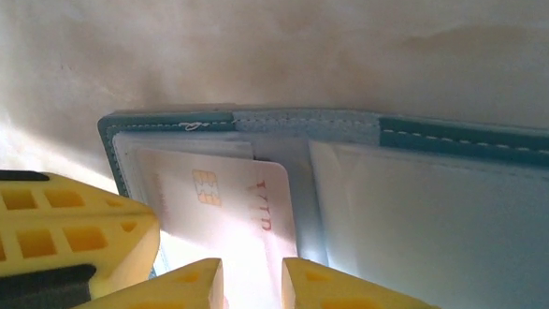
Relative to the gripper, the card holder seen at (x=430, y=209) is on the right.
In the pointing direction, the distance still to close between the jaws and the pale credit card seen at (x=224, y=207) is 0.9 in.
